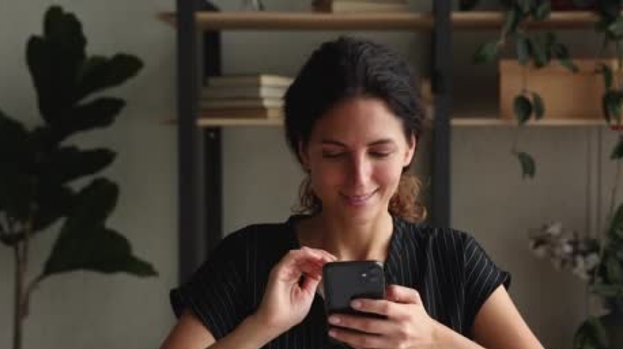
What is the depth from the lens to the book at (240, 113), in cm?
284.8
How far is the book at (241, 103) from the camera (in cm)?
284.0
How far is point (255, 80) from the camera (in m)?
2.836
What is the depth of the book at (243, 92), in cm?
284.2
